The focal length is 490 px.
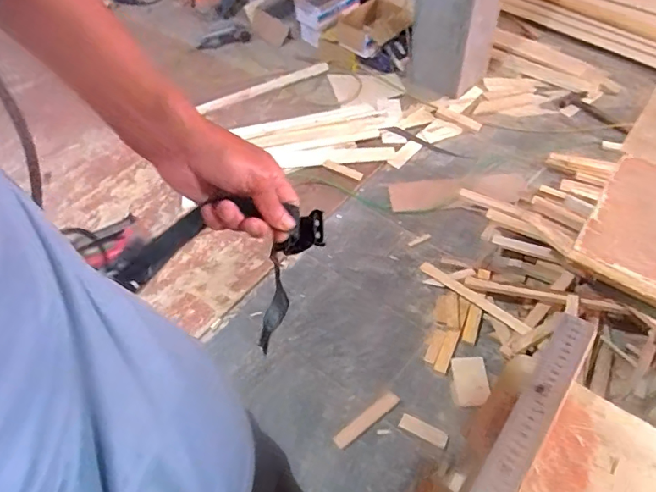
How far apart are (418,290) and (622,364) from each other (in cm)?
63.8

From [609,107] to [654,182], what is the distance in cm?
159.0

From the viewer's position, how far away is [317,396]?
4.609ft

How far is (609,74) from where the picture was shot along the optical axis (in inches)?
83.82

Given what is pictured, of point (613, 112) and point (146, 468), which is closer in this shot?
point (146, 468)

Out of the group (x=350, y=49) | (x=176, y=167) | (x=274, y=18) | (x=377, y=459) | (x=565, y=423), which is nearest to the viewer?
(x=176, y=167)

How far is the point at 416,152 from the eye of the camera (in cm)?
200.7

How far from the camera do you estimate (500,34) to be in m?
2.353

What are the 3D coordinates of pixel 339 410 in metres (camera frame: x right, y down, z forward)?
(0.036, 0.470, 1.374)

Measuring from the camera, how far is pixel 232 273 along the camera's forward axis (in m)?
1.706

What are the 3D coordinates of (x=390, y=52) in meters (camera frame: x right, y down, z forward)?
(0.286, -0.863, 2.225)

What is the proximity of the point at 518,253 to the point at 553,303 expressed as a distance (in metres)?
0.221

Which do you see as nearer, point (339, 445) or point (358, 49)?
point (339, 445)

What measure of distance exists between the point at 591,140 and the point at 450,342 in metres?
1.134

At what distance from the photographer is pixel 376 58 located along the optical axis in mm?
2306

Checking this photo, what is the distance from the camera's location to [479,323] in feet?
4.768

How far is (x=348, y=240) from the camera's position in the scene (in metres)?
1.766

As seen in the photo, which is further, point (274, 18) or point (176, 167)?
point (274, 18)

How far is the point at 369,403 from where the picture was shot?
137.9 centimetres

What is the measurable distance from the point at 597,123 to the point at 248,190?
2044 millimetres

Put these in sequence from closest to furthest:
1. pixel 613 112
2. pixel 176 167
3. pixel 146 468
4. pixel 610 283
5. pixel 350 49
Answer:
1. pixel 146 468
2. pixel 176 167
3. pixel 610 283
4. pixel 613 112
5. pixel 350 49

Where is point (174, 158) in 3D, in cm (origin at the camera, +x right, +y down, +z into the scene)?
(-12.2, -6.9, 41.1)

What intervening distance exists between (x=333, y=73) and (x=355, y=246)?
1080 millimetres
